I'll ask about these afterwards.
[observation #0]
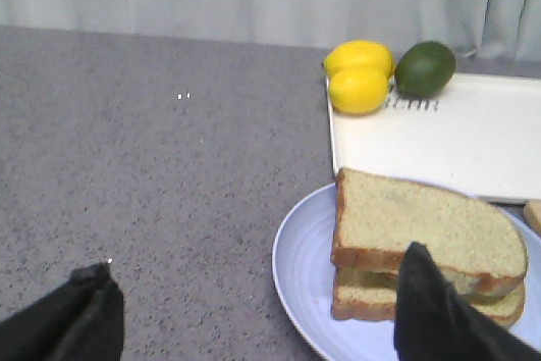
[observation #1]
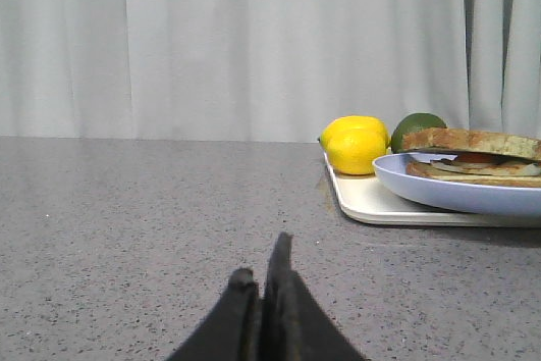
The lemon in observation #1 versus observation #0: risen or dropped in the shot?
dropped
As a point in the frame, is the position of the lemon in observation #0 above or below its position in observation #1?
above
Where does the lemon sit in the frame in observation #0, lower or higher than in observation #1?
higher
